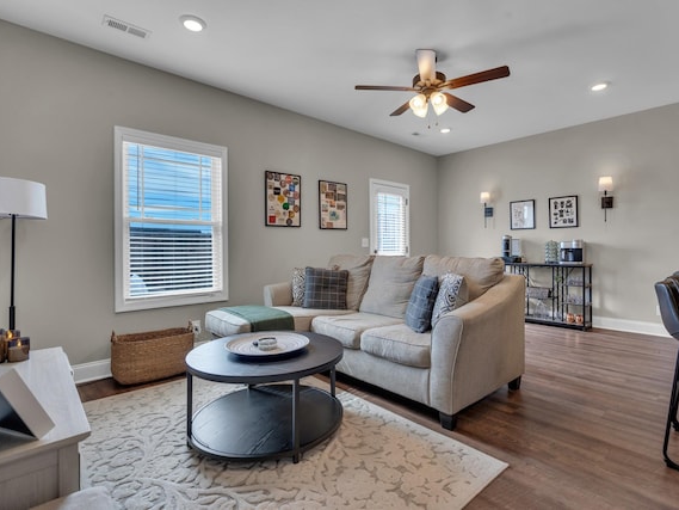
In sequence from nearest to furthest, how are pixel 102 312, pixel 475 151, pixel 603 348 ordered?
pixel 102 312 < pixel 603 348 < pixel 475 151

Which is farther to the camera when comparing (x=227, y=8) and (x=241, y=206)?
(x=241, y=206)

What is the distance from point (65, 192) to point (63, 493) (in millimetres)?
2648

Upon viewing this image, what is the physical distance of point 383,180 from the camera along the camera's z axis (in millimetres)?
5538

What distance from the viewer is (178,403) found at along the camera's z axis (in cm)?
255

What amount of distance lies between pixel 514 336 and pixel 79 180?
11.9 ft

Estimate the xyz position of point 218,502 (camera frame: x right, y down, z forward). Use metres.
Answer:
(-0.51, 1.05, 1.54)

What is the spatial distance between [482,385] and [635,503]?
91 centimetres

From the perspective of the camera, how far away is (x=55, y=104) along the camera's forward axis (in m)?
2.92

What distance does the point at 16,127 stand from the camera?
109 inches

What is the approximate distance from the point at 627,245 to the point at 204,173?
16.9 feet

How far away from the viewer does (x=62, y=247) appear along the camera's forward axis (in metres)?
2.94

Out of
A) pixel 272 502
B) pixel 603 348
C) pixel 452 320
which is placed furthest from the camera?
pixel 603 348

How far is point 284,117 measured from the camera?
437 cm

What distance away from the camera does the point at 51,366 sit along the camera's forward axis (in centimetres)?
166

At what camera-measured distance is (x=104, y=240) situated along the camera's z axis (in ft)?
10.3

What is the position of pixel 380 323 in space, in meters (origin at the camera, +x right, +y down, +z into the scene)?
(0.33, 0.54, 2.81)

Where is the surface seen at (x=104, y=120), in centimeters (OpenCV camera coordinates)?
(-199, -115, 313)

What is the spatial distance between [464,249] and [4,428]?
6.00 m

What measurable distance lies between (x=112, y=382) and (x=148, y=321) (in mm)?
566

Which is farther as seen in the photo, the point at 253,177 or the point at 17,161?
the point at 253,177

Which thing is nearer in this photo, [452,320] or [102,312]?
[452,320]

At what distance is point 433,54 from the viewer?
2.98 meters
